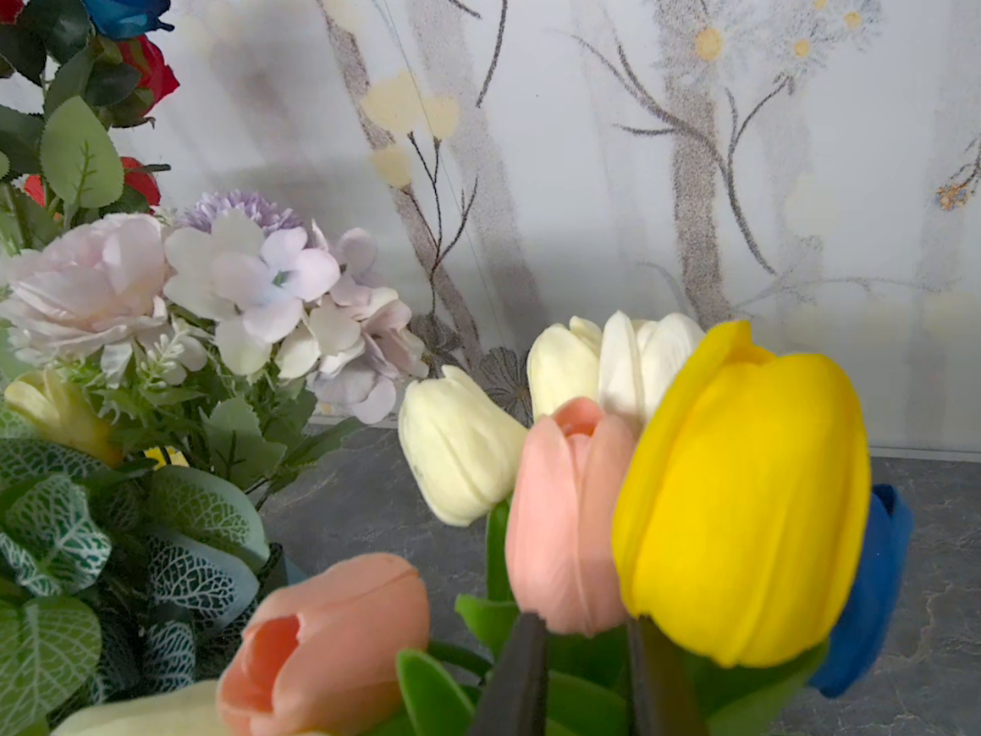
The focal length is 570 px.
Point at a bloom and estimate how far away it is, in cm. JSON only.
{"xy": [460, 435], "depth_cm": 15.3}
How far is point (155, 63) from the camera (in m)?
0.391
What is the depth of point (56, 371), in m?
0.212
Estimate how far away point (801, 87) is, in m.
0.380
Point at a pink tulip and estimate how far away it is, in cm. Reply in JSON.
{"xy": [307, 676], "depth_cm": 11.1}
